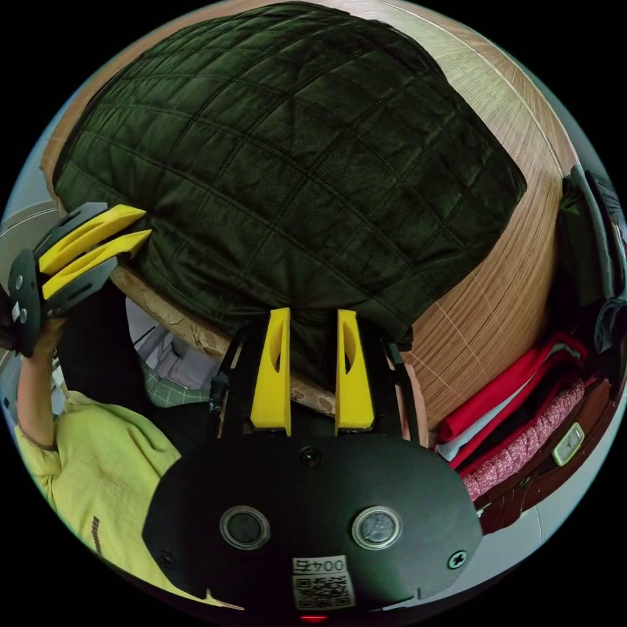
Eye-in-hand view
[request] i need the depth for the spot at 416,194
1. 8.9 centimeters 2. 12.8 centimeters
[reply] 2
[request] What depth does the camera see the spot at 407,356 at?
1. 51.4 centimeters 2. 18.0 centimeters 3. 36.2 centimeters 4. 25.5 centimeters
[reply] 4
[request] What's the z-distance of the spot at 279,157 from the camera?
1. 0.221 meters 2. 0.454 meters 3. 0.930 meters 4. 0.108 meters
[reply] 4
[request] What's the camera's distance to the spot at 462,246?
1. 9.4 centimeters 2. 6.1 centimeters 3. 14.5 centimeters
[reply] 3
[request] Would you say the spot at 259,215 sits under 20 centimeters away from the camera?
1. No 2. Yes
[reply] 2
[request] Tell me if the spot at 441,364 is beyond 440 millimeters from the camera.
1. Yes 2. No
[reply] 2
